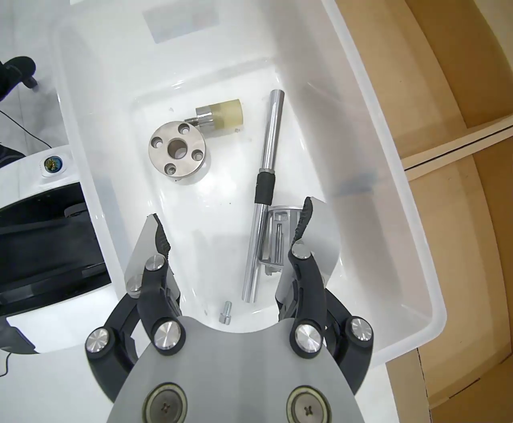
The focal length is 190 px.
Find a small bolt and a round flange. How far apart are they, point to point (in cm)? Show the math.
Small bolt: at (225, 312), depth ≈ 20.7 cm
Round flange: at (177, 150), depth ≈ 19.5 cm
Difference across the image ≈ 18.0 cm
Depth difference = 20.7 - 19.5 = 1.2 cm
Total distance = sqrt(difference across the image^2 + depth difference^2) = sqrt(18.0^2 + 1.2^2) = 18.0 cm
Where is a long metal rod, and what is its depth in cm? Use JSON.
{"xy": [268, 160], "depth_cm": 20.9}
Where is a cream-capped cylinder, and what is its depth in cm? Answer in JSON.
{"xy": [220, 114], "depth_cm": 19.4}
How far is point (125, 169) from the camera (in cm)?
20.7
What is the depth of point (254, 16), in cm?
21.3
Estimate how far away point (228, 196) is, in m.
0.214
